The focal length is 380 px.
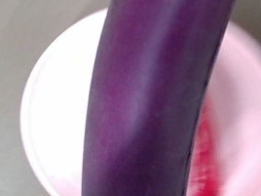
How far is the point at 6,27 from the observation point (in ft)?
0.94

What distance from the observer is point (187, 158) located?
123mm

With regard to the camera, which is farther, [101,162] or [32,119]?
[32,119]

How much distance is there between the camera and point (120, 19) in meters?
0.11

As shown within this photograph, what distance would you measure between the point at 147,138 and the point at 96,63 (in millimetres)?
28

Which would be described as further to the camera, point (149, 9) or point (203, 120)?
point (203, 120)

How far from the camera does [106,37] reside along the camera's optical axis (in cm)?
11.4

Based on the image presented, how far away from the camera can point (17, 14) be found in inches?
11.03

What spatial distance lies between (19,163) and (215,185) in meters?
0.17

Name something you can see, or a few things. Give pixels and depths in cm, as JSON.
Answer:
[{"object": "plate", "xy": [258, 106], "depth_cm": 26.9}, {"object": "red chili", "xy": [209, 165], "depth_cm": 30.2}, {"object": "eggplant", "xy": [161, 95], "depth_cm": 10.9}]

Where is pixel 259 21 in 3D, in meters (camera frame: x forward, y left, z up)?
(0.256, -0.089, 0.052)

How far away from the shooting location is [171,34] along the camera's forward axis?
103mm

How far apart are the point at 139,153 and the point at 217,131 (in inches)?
7.36

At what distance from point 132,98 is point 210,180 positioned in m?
0.22

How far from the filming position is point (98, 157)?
0.12 metres

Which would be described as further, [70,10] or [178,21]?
[70,10]

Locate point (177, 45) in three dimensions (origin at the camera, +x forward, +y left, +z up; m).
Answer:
(0.104, -0.013, 0.014)

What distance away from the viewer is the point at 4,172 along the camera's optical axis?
348mm
